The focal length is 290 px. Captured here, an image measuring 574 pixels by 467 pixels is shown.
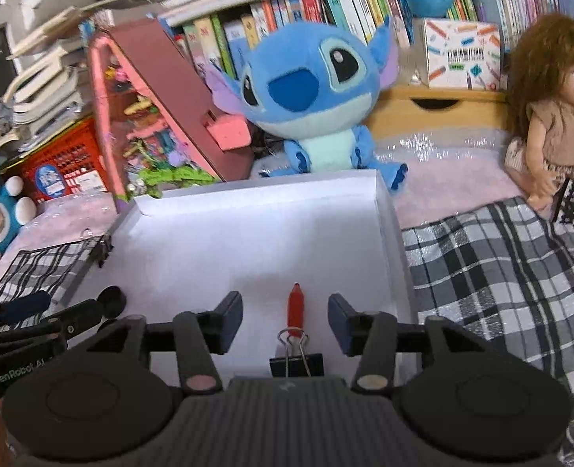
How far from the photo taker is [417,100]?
1.079 feet

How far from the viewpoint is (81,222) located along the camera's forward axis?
15.04 inches

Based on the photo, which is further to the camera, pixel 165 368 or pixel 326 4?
pixel 326 4

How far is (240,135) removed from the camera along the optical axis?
0.318 metres

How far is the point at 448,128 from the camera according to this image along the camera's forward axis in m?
0.337

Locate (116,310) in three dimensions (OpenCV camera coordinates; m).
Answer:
(-0.159, 0.072, 0.235)

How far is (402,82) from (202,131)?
10.46 inches

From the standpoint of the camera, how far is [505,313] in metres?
0.157

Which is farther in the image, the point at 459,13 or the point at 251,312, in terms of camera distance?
the point at 459,13

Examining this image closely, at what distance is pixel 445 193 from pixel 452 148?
0.310 feet

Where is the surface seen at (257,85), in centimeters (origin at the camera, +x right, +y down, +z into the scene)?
(-2.8, -13.9, 25.2)

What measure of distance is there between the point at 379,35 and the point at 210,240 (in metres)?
0.289

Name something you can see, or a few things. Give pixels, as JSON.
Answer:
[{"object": "doll", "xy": [556, 110]}]

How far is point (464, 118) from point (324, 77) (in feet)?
0.761

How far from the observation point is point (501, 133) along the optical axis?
31.6 cm

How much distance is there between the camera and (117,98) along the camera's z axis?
0.875ft

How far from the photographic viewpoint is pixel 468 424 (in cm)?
3.8

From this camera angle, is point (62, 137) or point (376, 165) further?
point (62, 137)
